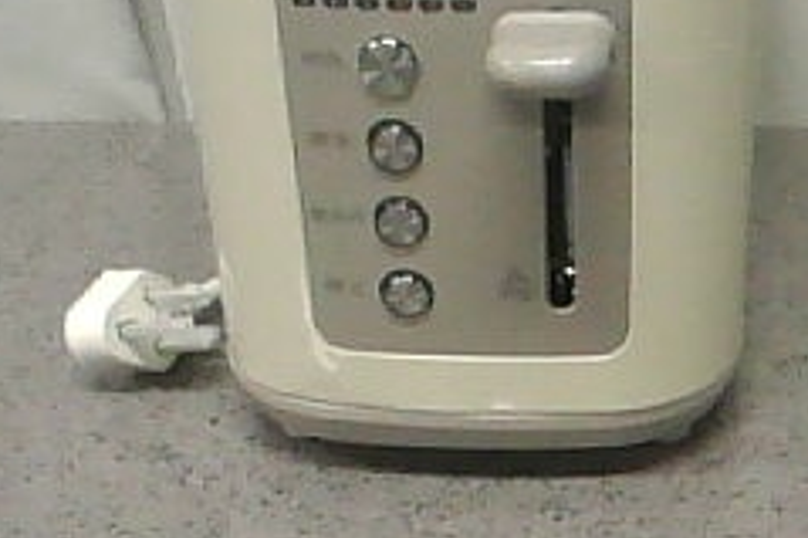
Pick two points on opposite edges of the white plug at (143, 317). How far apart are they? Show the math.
Actual size ≈ 3.0 cm
Edge pixels: (143, 272), (143, 370)
Size in the image = 370 − 272 = 98 px
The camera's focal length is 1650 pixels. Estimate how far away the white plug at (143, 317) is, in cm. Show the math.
Distance = focal length × actual size ÷ size in the image = 1650 × 3.0 ÷ 98 = 50.5 cm
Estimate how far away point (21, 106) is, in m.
0.684
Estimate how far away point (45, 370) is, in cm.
52.6
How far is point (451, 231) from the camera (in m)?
0.424
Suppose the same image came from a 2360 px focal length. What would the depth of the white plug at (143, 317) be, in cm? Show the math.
Distance = focal length × actual size ÷ size in the image = 2360 × 3.0 ÷ 98 = 72.2 cm
